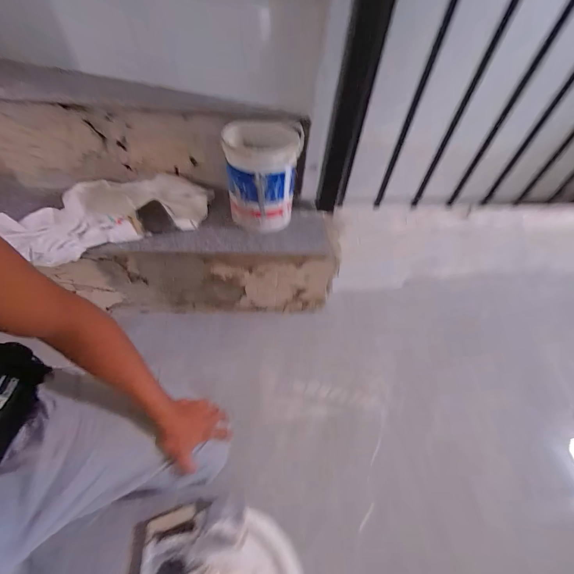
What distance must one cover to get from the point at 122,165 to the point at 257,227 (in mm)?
439

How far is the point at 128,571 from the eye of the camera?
0.463 metres

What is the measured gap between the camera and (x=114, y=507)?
20.76 inches

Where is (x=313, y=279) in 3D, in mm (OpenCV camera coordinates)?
(76, -21, 757)

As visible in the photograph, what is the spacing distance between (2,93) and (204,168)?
0.476 meters

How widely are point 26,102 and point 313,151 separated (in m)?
0.718

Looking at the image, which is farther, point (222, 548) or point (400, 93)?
point (400, 93)

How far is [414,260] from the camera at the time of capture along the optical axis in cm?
94.2

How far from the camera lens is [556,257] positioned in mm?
1050

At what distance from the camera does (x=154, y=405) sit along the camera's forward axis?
1.423ft

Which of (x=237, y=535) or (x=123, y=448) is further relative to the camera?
(x=237, y=535)

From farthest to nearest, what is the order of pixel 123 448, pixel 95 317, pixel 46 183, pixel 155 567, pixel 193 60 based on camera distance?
pixel 46 183, pixel 193 60, pixel 155 567, pixel 123 448, pixel 95 317

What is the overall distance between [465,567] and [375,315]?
0.599 metres

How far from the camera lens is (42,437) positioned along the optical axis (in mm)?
382

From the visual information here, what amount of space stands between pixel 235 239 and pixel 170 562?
2.179 feet

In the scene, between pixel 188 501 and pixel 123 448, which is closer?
pixel 123 448

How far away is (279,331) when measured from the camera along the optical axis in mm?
935

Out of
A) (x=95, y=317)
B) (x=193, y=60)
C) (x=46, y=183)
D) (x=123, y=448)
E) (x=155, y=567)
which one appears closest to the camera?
(x=95, y=317)

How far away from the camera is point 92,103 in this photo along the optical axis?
646mm

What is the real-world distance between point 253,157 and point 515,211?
3.323 feet

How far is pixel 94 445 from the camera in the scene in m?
0.411

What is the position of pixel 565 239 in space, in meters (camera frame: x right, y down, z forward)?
(1.045, -0.180, 0.986)

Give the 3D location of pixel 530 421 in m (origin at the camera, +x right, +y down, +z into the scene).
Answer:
(0.703, 0.389, 0.756)
